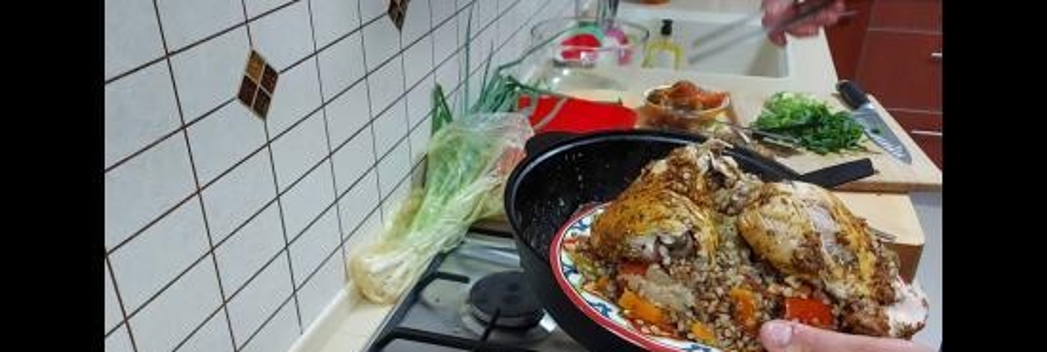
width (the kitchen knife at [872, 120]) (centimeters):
4
